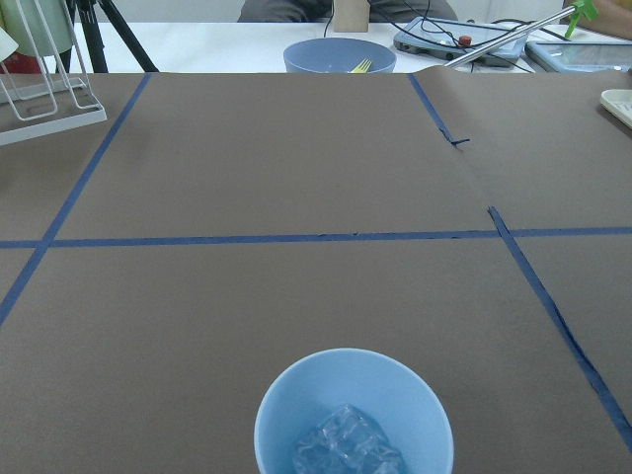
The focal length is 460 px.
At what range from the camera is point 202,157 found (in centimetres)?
51.0

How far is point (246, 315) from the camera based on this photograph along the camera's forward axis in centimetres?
33.4

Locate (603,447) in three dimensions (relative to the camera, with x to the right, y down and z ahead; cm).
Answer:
(16.4, 11.9, 26.1)

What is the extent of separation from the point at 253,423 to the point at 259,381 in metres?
0.03

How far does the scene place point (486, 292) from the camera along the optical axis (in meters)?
0.36

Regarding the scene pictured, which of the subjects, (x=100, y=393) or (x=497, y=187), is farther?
(x=497, y=187)

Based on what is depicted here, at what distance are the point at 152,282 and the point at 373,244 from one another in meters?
0.18

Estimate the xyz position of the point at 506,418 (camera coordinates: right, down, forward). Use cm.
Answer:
(11.4, 10.7, 27.5)

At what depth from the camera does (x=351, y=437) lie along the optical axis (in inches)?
8.63

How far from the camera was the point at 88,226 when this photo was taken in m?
0.41

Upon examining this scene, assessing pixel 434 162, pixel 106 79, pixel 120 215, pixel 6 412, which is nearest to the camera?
pixel 6 412

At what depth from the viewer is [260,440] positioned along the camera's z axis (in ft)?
0.60

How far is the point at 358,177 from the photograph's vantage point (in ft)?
1.59

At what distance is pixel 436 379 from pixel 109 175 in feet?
1.24

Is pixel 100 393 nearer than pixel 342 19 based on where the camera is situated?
Yes

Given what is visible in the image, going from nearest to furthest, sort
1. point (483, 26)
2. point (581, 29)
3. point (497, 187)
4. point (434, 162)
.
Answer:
point (497, 187), point (434, 162), point (483, 26), point (581, 29)

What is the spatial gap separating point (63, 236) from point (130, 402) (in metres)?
0.19

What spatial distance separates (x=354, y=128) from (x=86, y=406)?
0.42 meters

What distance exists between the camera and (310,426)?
22.4 cm

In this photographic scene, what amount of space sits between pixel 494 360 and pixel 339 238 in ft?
0.53

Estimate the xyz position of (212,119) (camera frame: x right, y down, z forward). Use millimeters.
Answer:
(-131, -152, 582)

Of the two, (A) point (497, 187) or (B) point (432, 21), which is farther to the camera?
(B) point (432, 21)

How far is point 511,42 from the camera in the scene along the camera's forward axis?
1079mm
